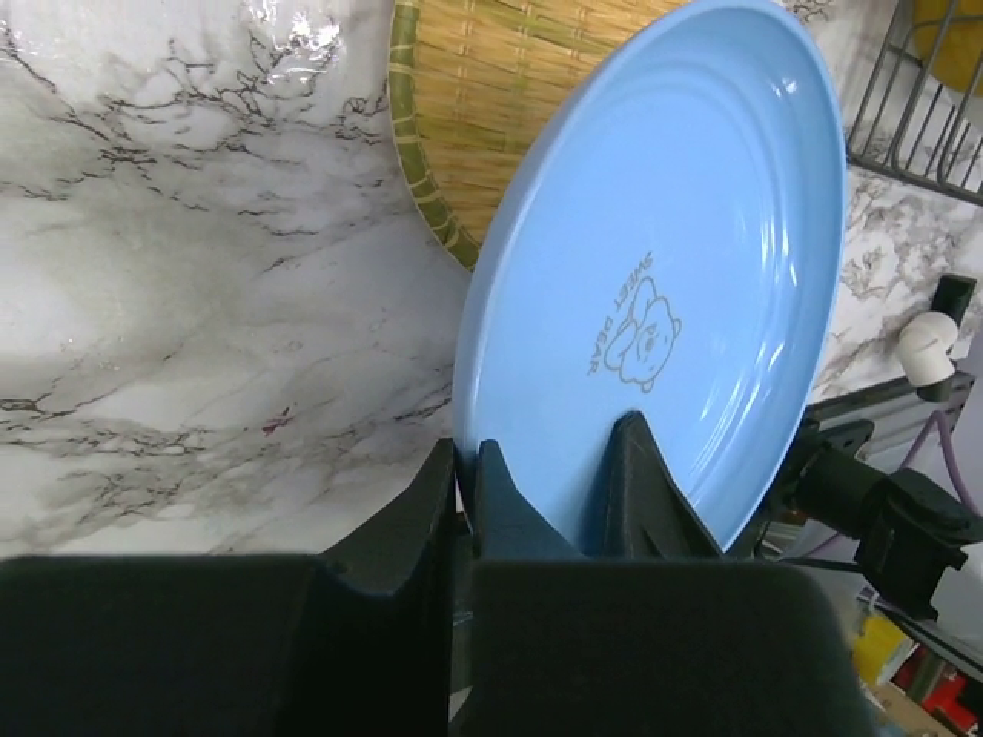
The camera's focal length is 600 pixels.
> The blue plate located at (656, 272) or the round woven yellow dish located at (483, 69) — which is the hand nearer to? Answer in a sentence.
For the blue plate versus the round woven yellow dish located at (483, 69), the item nearer the tool tip is the blue plate.
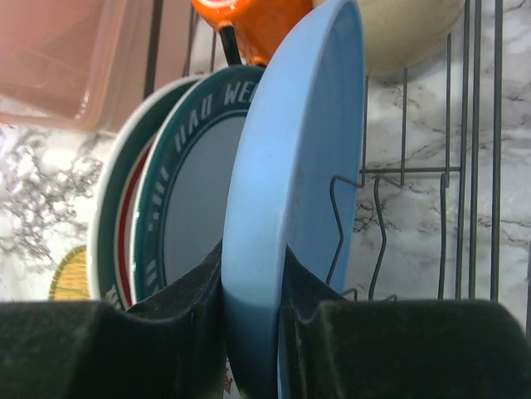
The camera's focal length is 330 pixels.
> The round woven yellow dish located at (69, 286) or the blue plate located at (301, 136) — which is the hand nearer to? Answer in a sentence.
For the round woven yellow dish versus the blue plate located at (301, 136), the item nearer the tool tip is the blue plate.
